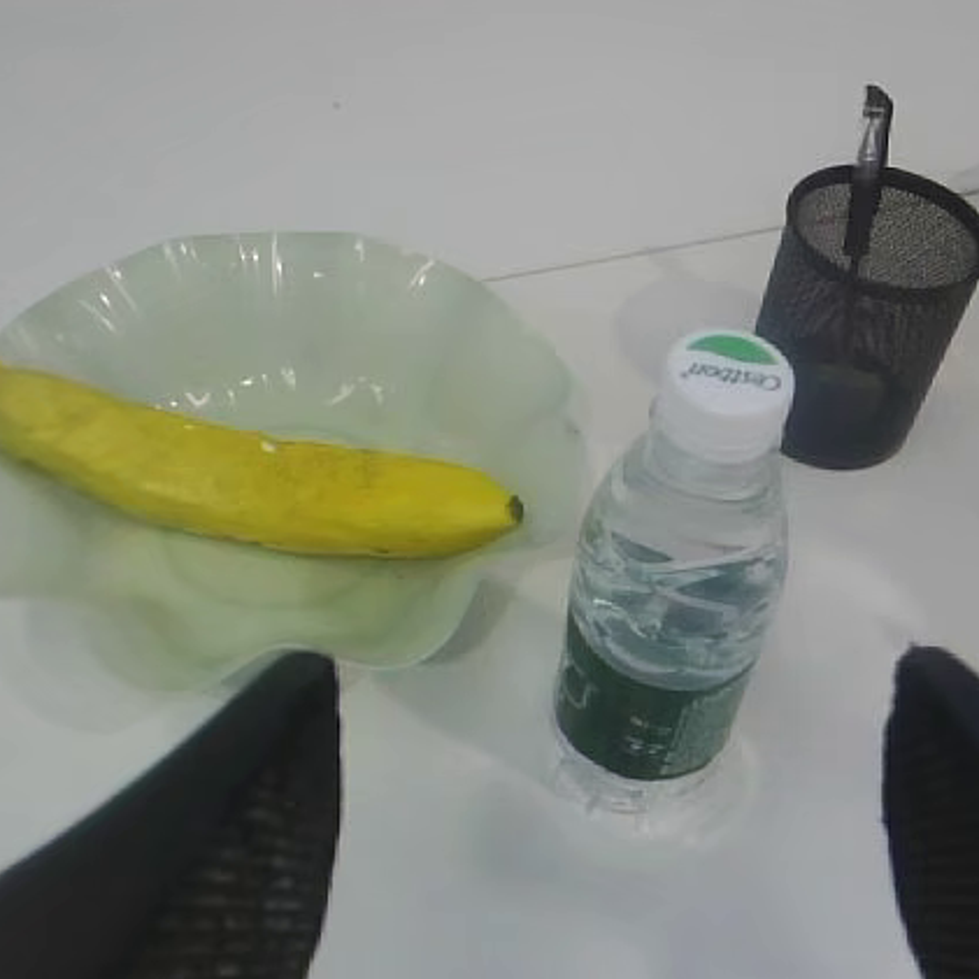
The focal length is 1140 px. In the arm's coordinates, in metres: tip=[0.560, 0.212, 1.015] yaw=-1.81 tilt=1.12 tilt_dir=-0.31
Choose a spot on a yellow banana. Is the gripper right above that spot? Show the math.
Yellow banana: at (224, 475)
Where the gripper would land: below the picture
Error right in the picture ≈ -0.105 m
Error up in the picture ≈ 0.212 m
Picture right, in the arm's axes = (cos(yaw), sin(yaw)) = (cos(-1.81), sin(-1.81)) = (-0.237, -0.972)
Picture up, in the arm's axes = (-sin(yaw), cos(yaw)) = (0.972, -0.237)
Move = error right × picture right + error up × picture up = -0.105 × (-0.237, -0.972) + 0.212 × (0.972, -0.237) = (0.231, 0.052) m
Goal = tip + move = (0.560, 0.212) + (0.231, 0.052) = (0.791, 0.264) m
Length of the move = √(0.231² + 0.052²) = 0.237 m
Lined up (within 0.02 m)? 0.237 ≥ 0.02, so no
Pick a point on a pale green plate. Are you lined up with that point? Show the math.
Pale green plate: at (294, 294)
Where the gripper would land: below the picture
Error right in the picture ≈ -0.099 m
Error up in the picture ≈ 0.314 m
Picture right, in the arm's axes = (cos(yaw), sin(yaw)) = (cos(-1.81), sin(-1.81)) = (-0.237, -0.972)
Picture up, in the arm's axes = (-sin(yaw), cos(yaw)) = (0.972, -0.237)
Move = error right × picture right + error up × picture up = -0.099 × (-0.237, -0.972) + 0.314 × (0.972, -0.237) = (0.329, 0.022) m
Goal = tip + move = (0.560, 0.212) + (0.329, 0.022) = (0.889, 0.234) m
Length of the move = √(0.329² + 0.022²) = 0.330 m
Lined up (within 0.02 m)? 0.330 ≥ 0.02, so no
